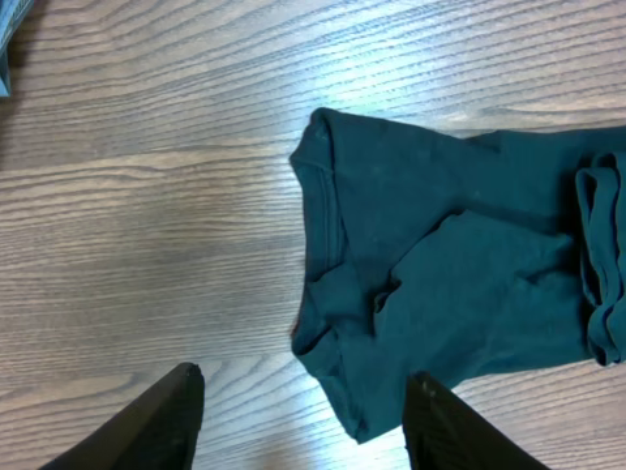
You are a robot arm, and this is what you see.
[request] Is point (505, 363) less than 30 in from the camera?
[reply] yes
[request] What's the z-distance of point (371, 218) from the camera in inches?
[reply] 12.2 in
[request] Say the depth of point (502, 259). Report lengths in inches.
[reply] 12.8 in
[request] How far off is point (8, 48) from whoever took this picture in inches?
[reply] 10.8 in
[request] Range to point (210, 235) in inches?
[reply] 12.1 in
